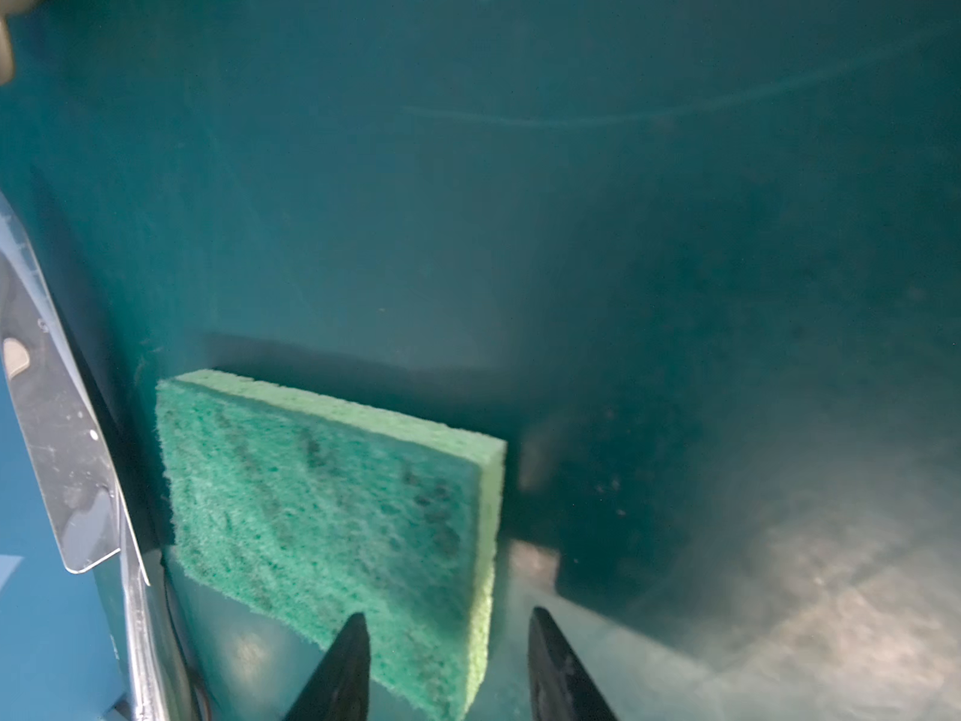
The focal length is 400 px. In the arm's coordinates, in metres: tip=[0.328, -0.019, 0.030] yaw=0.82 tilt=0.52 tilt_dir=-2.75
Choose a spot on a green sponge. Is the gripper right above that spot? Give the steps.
Green sponge: at (339, 501)
Going straight down, the gripper lands at: (447, 607)
Error right in the image ~ -0.030 m
Error up in the image ~ 0.019 m
Image right, in the arm's axes = (cos(yaw), sin(yaw)) = (cos(0.82), sin(0.82)) = (0.682, 0.731)
Image up, in the arm's axes = (-sin(yaw), cos(yaw)) = (-0.731, 0.682)
Move = error right * image right + error up * image up = -0.030 * (0.682, 0.731) + 0.019 * (-0.731, 0.682) = (-0.034, -0.009) m
Target = tip + move = (0.328, -0.019) + (-0.034, -0.009) = (0.294, -0.028) m
Distance to move = sqrt((-0.034)**2 + (-0.009)**2) = 0.035 m
Lined up (within 0.02 m)? 0.035 >= 0.02, so no
